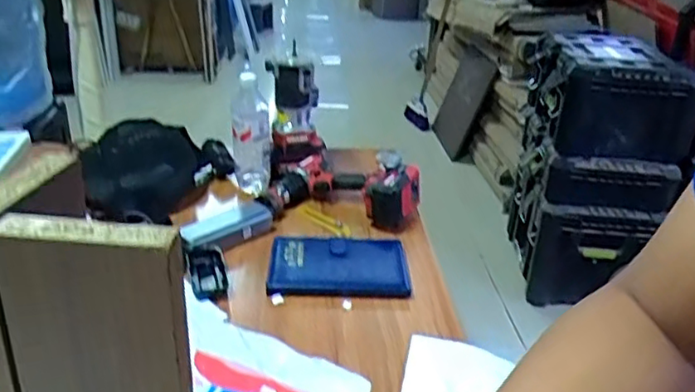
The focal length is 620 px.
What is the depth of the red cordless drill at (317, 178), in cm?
118.9
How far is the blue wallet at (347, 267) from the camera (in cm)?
98.9
